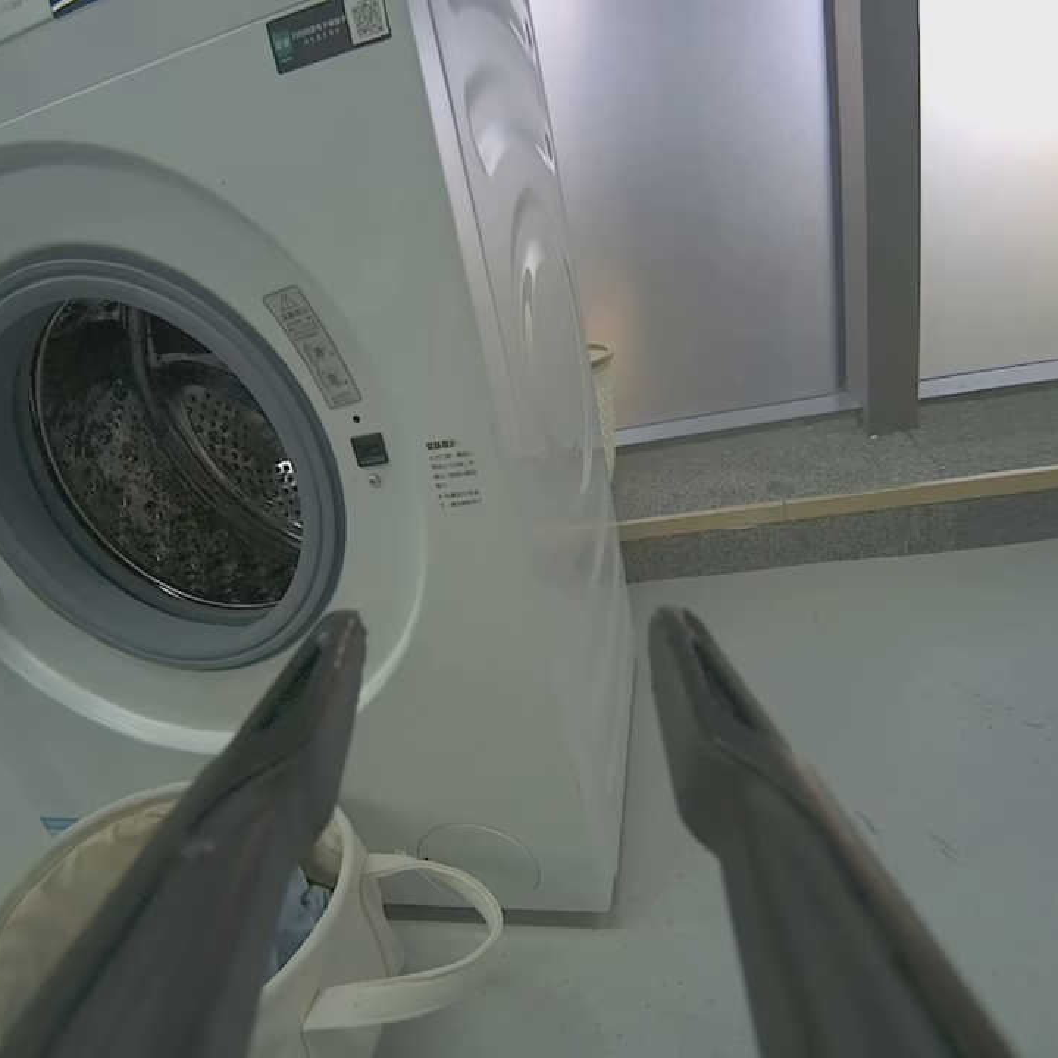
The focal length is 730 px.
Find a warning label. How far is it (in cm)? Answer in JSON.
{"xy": [284, 303], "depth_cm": 43.8}
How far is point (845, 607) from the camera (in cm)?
92.6
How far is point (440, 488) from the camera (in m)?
0.450
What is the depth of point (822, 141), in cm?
107.0
